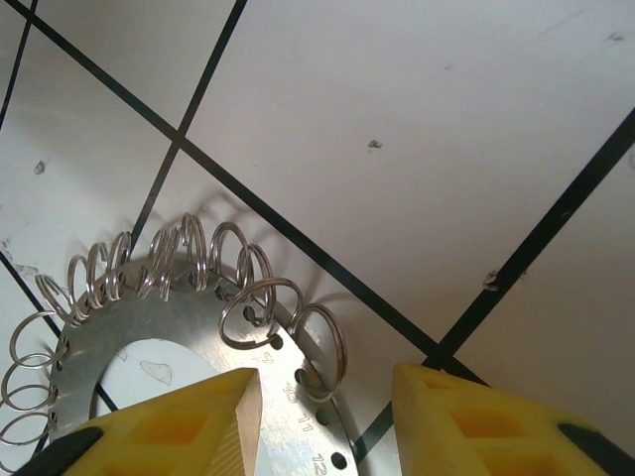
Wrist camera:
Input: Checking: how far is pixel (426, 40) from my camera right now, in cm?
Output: 8.8 centimetres
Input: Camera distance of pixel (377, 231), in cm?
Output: 9.5 centimetres
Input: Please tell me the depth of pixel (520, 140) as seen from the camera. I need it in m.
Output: 0.080 metres
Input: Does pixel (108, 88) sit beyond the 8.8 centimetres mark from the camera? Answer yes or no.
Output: Yes
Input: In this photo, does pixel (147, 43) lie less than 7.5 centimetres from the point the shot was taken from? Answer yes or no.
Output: No
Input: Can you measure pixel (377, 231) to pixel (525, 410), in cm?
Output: 4.8 centimetres
